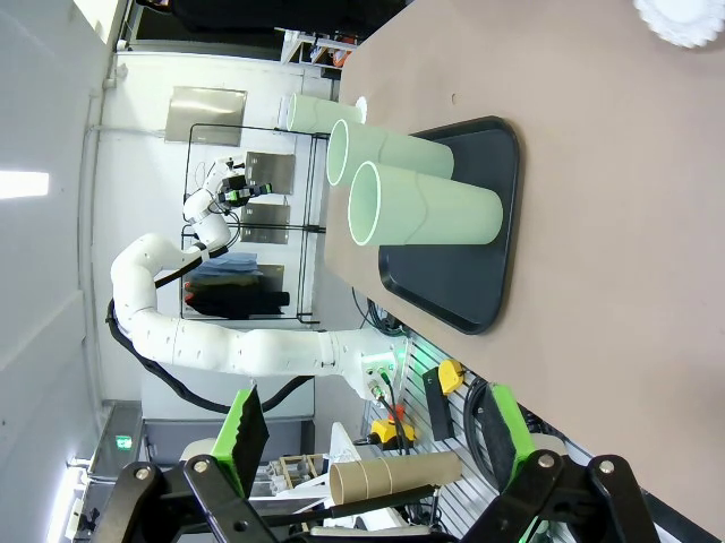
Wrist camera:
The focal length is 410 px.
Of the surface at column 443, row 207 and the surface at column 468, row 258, the surface at column 443, row 207 is higher.
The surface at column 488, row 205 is 0.023 m above the table.
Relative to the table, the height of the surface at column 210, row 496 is 0.310 m.
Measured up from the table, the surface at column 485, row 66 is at 0.000 m.
